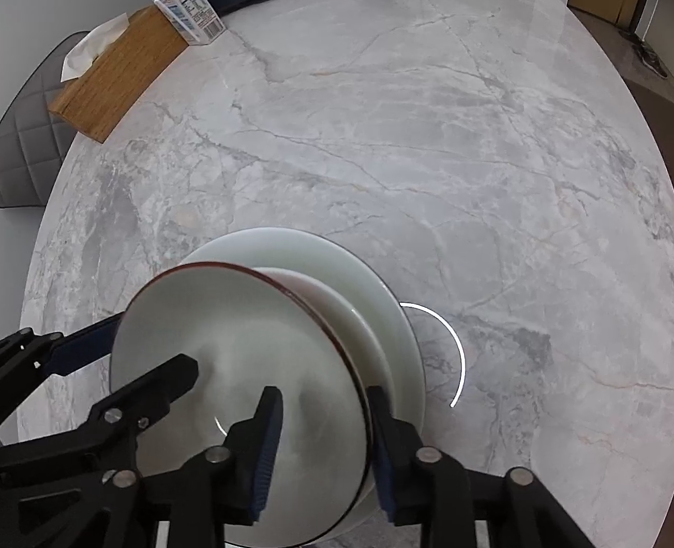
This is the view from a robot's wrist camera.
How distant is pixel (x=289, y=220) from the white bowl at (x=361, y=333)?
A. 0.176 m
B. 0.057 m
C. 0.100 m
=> C.
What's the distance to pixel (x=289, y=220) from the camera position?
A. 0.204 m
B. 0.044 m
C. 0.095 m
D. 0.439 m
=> A.
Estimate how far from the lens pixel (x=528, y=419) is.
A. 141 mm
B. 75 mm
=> A.
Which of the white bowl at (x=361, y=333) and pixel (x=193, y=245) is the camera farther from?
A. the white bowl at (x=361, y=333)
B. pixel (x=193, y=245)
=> B.
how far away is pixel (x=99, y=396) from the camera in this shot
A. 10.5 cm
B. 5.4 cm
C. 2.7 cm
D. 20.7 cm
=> D.
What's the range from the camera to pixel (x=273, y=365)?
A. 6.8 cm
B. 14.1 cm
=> B.
